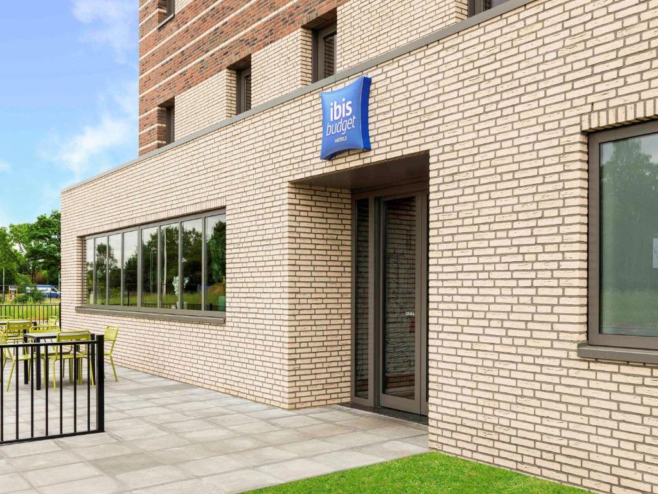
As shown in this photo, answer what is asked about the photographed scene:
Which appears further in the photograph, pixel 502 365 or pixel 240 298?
pixel 240 298

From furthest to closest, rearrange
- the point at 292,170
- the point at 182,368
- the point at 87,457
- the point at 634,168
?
1. the point at 182,368
2. the point at 292,170
3. the point at 87,457
4. the point at 634,168

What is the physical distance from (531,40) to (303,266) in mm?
4420

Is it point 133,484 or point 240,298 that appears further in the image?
point 240,298

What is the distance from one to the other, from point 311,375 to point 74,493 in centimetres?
418

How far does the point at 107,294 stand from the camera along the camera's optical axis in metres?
15.3

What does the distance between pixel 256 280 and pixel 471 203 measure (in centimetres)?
423

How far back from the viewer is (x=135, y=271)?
13.9 metres

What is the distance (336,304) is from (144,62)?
9993 mm

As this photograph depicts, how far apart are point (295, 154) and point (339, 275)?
181cm

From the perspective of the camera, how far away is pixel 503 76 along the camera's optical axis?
6059 millimetres

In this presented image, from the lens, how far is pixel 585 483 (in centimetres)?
525

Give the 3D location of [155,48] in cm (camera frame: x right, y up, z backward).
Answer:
(-408, 465, -1598)

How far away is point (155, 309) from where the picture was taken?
12867mm

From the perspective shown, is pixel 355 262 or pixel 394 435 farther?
pixel 355 262

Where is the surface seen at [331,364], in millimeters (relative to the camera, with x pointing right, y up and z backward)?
(31, -1609, -9344)

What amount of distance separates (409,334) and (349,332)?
4.05 feet

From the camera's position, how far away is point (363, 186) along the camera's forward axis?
9.16 meters

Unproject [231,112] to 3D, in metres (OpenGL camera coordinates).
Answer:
(-1.91, 2.63, -13.30)

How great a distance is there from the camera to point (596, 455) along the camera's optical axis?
5.18 metres

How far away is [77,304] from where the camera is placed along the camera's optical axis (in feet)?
55.3

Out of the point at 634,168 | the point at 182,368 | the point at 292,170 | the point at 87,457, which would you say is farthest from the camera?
the point at 182,368

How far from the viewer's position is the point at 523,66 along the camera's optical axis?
5883 millimetres
